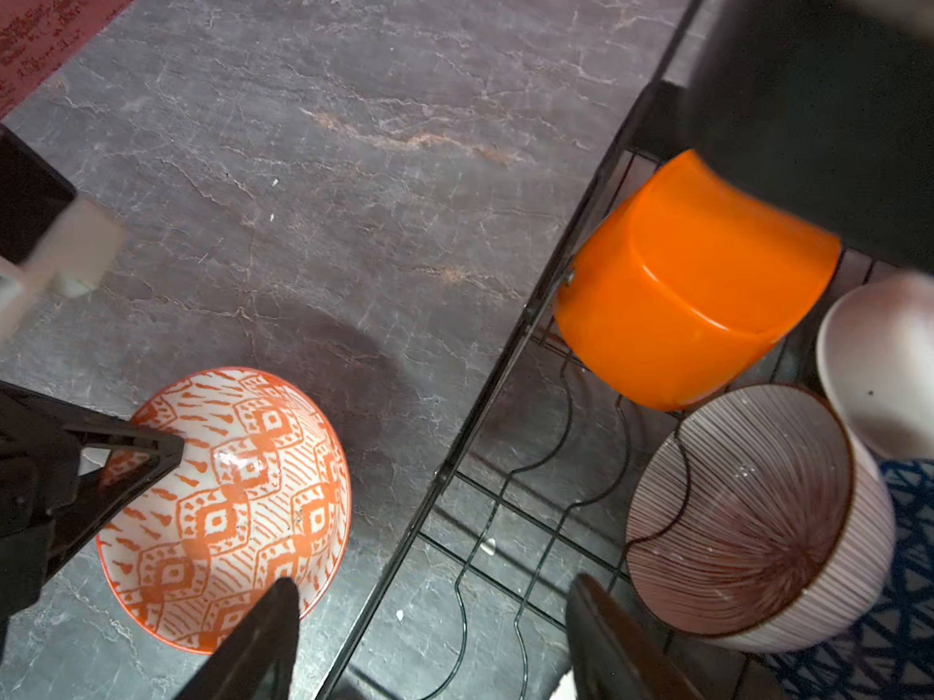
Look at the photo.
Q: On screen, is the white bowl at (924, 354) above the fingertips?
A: yes
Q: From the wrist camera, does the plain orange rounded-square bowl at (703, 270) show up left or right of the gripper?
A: right
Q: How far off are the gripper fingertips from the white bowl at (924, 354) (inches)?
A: about 10.1 in
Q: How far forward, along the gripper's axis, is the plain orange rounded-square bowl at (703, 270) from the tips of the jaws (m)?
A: about 0.118 m
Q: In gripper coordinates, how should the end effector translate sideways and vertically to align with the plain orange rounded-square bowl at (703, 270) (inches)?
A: right 4.6 in / up 1.6 in
